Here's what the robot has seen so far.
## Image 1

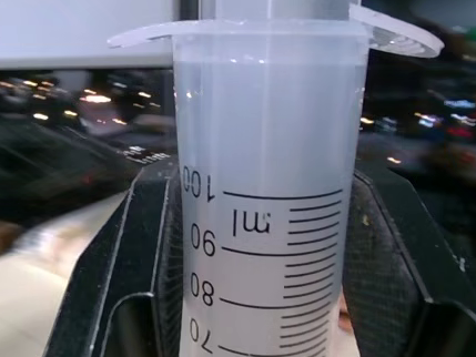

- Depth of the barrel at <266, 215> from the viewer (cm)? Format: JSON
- {"result_cm": 7.3}
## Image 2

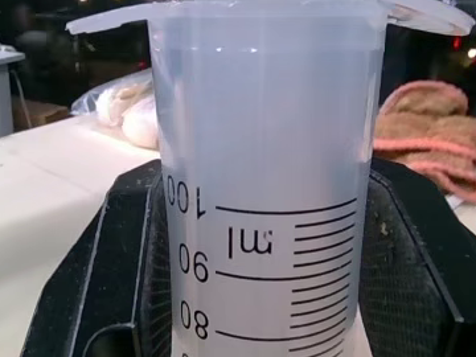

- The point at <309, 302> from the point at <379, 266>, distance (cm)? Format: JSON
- {"result_cm": 1.1}
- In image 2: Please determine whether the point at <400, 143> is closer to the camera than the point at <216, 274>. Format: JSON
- {"result": false}
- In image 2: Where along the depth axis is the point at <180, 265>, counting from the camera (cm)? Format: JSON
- {"result_cm": 8.0}
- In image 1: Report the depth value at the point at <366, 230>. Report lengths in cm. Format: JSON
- {"result_cm": 7.5}
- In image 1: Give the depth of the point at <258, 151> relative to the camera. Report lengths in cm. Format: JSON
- {"result_cm": 7.0}
